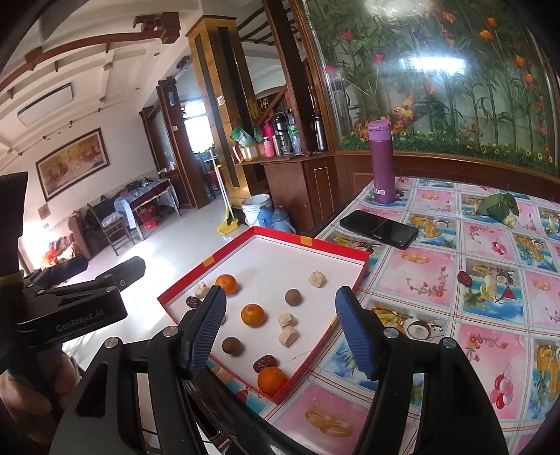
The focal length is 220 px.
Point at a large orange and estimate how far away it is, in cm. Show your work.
Pixel: (253, 316)
Endpoints: (244, 306), (261, 323)
Span in pixels = √((261 - 244)² + (323 - 306)²) = 24 px
True span ≈ 3.1 cm
Depth = focal length × true span / span in pixels = 220 × 3.1 / 24 = 28.4 cm
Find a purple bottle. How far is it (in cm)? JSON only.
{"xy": [380, 128], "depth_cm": 44.0}
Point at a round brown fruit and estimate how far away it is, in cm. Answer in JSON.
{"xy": [232, 346], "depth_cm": 23.5}
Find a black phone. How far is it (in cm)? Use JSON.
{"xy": [391, 232], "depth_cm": 39.1}
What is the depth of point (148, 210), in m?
3.57
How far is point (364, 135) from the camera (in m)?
1.31
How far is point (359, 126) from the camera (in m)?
1.30
